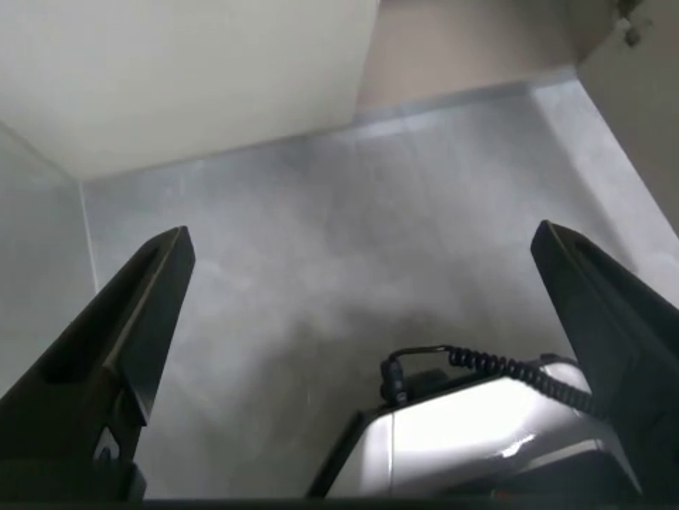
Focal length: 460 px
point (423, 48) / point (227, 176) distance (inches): 14.0
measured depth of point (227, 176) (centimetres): 74.1
